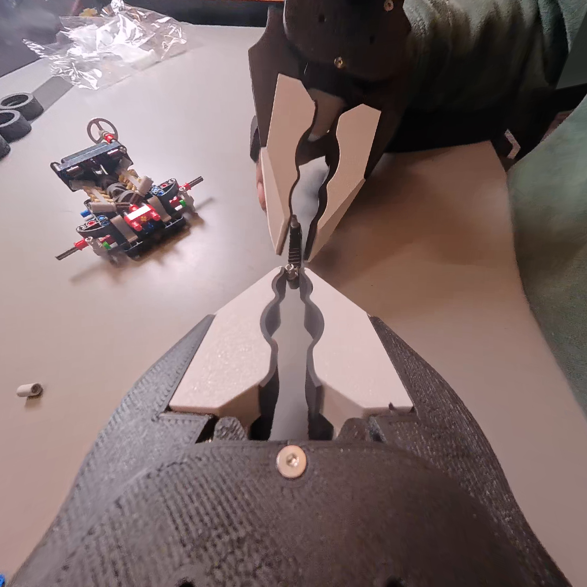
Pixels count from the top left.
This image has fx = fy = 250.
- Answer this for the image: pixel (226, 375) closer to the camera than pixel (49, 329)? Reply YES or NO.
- YES
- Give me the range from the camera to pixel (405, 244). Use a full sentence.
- The z-distance from the camera to pixel (405, 244) is 21.8 cm.
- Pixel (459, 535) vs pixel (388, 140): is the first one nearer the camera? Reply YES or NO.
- YES
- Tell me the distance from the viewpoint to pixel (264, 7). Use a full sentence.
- The camera sees pixel (264, 7) at a depth of 46.6 cm.
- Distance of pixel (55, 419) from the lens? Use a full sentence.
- In camera coordinates, pixel (55, 419) has a depth of 14.9 cm.
